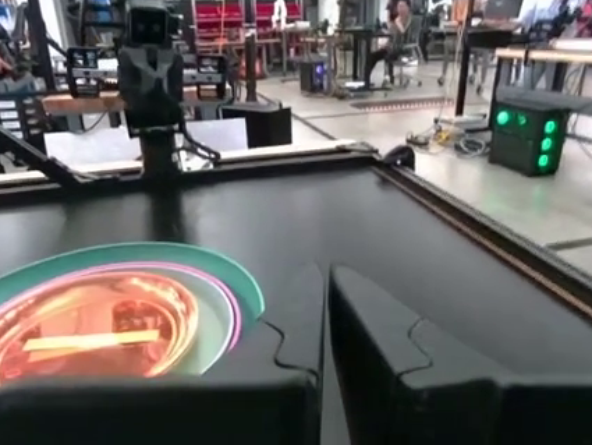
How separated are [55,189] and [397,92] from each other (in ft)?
16.701

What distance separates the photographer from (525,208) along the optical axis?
111.08 inches

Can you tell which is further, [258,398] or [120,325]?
[120,325]

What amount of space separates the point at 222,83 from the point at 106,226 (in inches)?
9.24

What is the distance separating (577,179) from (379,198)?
326.4 centimetres

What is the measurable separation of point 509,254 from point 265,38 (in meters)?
5.009

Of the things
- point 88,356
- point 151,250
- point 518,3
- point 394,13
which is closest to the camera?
point 88,356

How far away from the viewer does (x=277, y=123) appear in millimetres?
2605

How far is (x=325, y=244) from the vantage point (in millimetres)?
509

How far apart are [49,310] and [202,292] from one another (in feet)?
0.376

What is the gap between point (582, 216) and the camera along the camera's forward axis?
268.0 centimetres

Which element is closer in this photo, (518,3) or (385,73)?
(518,3)

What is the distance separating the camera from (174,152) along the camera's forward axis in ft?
2.317

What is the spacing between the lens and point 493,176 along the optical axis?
3399 mm

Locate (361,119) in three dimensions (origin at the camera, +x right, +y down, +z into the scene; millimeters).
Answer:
(639, -1016, 4489)

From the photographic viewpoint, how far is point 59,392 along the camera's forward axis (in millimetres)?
36

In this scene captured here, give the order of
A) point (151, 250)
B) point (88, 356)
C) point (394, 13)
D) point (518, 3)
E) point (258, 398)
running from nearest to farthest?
point (258, 398)
point (88, 356)
point (151, 250)
point (518, 3)
point (394, 13)

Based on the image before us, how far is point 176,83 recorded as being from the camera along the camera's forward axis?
1.667 ft

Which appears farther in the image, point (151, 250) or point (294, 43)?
point (294, 43)

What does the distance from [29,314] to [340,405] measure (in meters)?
0.231

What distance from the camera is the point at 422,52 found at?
4.965 metres

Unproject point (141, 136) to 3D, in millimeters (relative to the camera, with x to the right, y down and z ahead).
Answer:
(-238, -133, 686)

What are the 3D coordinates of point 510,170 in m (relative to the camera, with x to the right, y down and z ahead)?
(1.641, -0.396, 3.532)
